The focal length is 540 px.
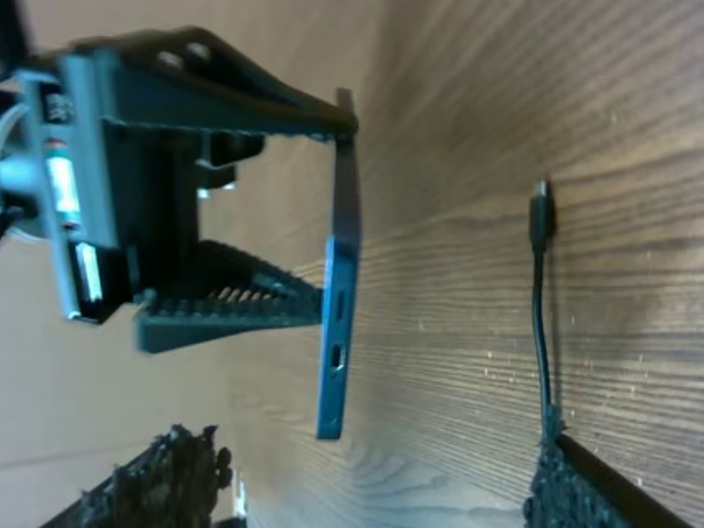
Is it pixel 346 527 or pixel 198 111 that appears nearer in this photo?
pixel 198 111

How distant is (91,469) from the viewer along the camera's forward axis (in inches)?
32.51

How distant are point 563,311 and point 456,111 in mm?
131

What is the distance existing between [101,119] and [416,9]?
0.23 m

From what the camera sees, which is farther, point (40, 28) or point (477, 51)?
point (40, 28)

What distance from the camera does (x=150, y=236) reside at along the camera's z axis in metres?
0.23

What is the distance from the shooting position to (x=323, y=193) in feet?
1.60

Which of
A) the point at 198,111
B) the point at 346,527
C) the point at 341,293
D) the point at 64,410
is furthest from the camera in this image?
the point at 64,410

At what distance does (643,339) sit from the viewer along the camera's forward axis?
0.20 metres

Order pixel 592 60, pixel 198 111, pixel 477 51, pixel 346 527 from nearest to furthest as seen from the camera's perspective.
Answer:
pixel 198 111 < pixel 592 60 < pixel 477 51 < pixel 346 527

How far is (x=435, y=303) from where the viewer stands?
13.22 inches

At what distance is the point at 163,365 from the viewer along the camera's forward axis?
88.9 centimetres

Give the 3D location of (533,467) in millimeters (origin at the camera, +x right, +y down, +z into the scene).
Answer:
(92, 103, 265)

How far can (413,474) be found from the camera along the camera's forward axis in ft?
1.23

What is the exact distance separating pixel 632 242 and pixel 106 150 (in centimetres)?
19.5

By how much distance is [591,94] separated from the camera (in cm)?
21.9

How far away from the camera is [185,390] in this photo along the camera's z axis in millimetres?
901

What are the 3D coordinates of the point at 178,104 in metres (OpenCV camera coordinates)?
(-0.054, -0.050, 0.169)

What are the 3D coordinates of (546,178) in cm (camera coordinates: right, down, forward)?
(9.1, -4.0, 24.4)

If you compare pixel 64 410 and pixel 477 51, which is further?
pixel 64 410

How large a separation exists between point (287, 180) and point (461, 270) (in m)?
0.31

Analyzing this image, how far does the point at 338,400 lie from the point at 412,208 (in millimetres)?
217

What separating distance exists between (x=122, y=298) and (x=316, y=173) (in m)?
0.30
